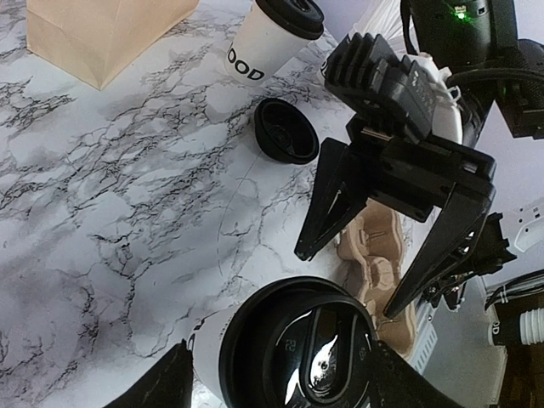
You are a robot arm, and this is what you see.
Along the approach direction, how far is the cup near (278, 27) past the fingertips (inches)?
About 9.5 in.
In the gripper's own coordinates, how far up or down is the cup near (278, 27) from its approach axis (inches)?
Up 5.9 in.
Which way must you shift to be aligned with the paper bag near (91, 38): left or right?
Left.
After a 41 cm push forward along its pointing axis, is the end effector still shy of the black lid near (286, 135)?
Nope.
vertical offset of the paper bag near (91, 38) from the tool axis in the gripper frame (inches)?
Up 5.7 in.
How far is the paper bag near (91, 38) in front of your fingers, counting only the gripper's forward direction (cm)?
About 15.5 cm.
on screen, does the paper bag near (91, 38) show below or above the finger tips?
Above.
